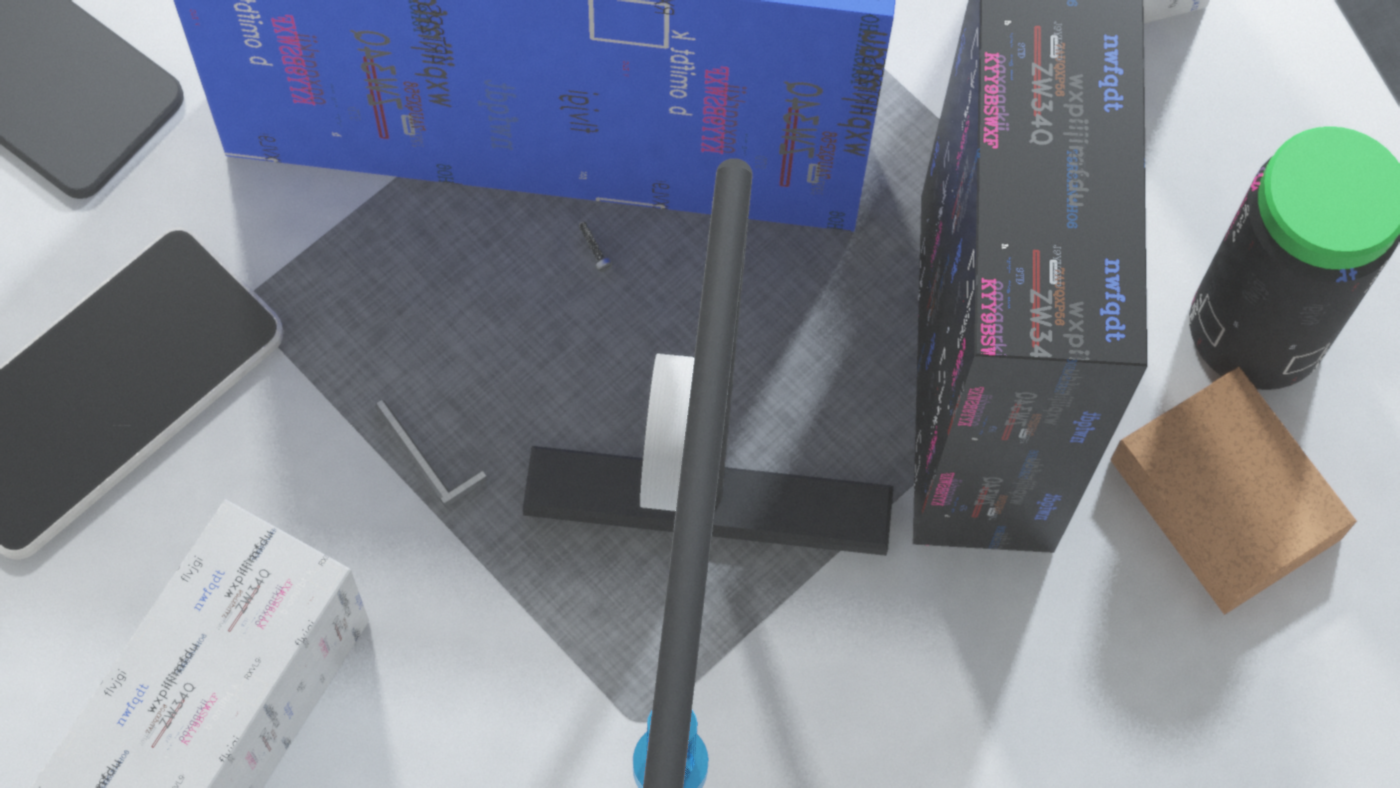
What is the direct line distance between the phone at [120, 381] and the spot at [24, 530] (centimeters)? Roughly is fine. Say it as you would aloud. Eight centimetres
Quick one: depth of the spot at [438, 166] (centimeters)? Roughly is fine. Say it as you would aloud. One hundred fourteen centimetres
How far does the camera sit from the box at [1232, 490] (centimeters)? Roughly is fine. Say it as you would aloud. One hundred eight centimetres
